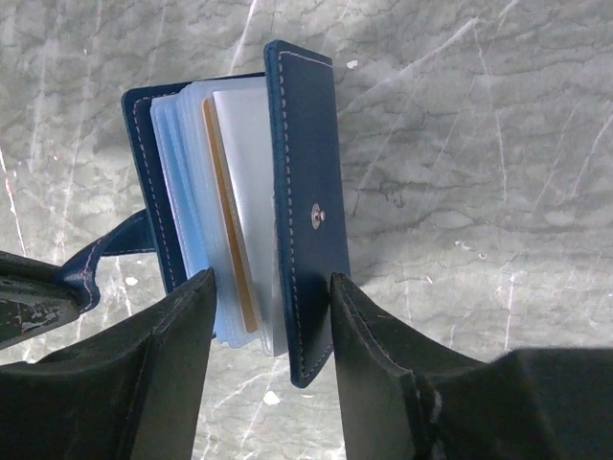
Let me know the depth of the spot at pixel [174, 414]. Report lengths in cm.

9.3 cm.

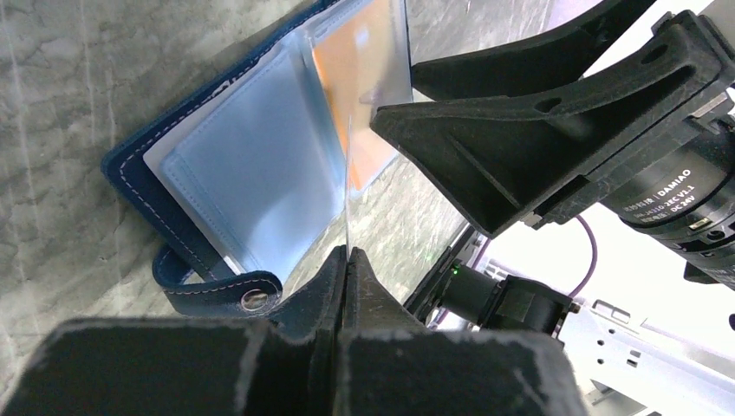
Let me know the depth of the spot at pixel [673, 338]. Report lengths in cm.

70.8 cm.

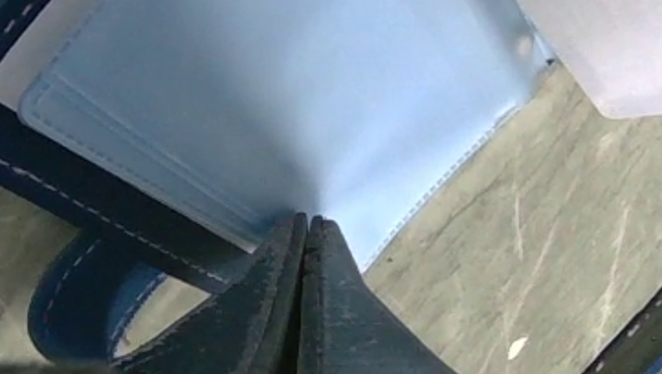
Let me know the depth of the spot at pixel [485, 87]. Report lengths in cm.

15.7 cm.

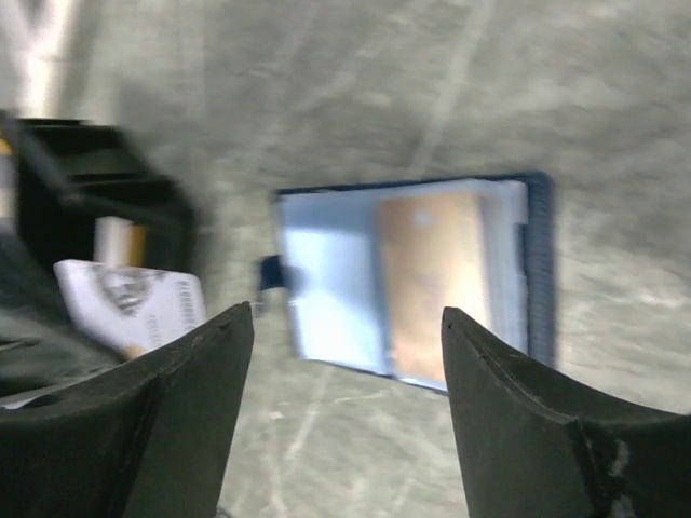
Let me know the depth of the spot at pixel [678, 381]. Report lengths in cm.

16.4 cm.

